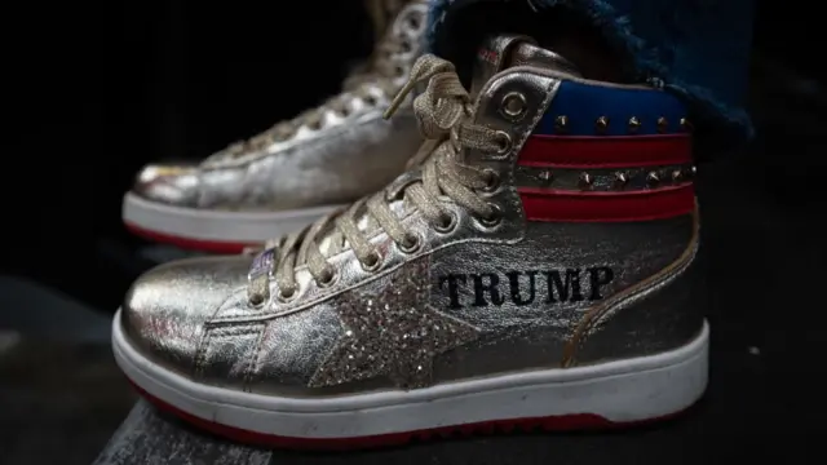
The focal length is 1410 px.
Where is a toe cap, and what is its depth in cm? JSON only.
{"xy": [178, 306], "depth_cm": 72.0}
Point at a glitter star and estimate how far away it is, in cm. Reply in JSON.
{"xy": [392, 333], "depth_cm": 70.0}
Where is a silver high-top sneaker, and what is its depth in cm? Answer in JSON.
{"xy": [455, 279], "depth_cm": 69.7}
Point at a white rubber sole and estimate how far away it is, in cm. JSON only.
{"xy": [438, 403], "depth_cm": 70.3}
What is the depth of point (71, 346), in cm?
94.1
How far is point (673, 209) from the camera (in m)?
0.708
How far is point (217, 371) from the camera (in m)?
0.702
